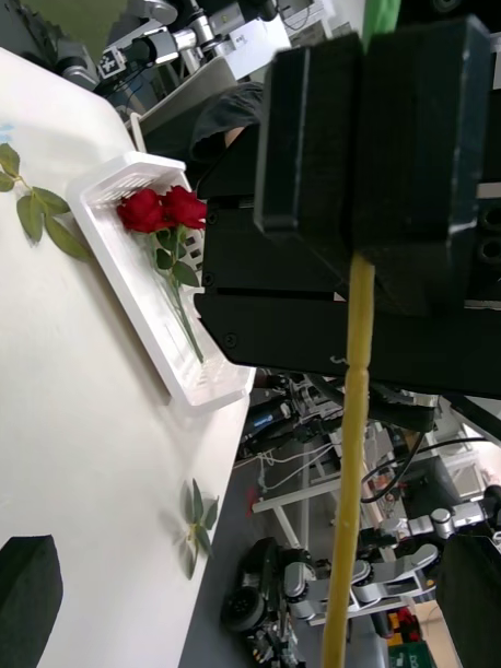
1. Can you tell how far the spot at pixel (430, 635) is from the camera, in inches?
I'd estimate 153.9 in.
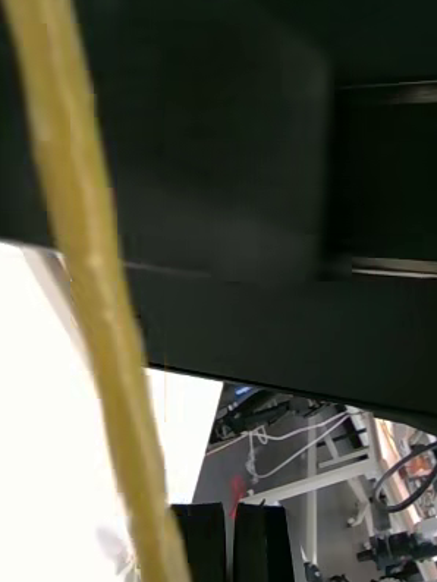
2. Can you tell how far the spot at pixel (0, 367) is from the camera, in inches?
I'd estimate 18.5 in.
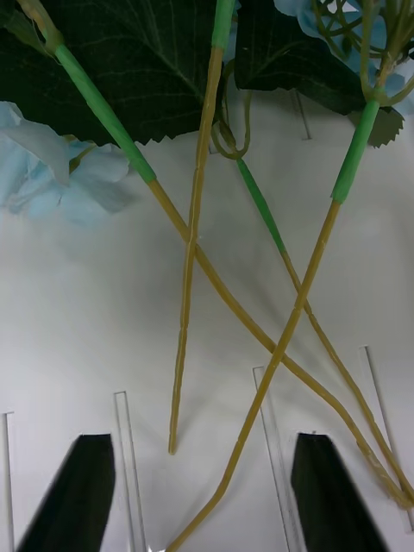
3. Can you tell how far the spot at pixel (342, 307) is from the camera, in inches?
I'd estimate 6.1 in.
